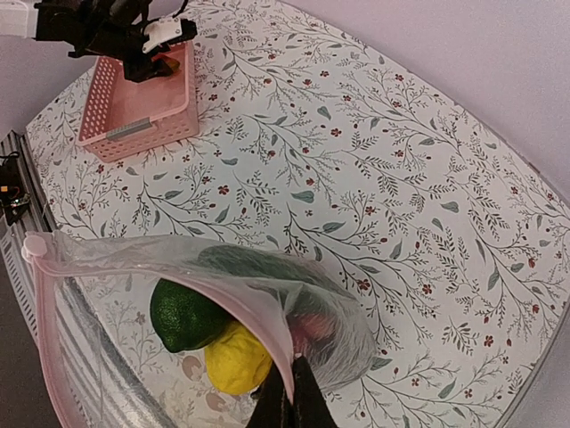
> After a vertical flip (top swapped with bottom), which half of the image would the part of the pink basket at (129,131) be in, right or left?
left
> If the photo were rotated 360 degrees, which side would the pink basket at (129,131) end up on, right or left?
left
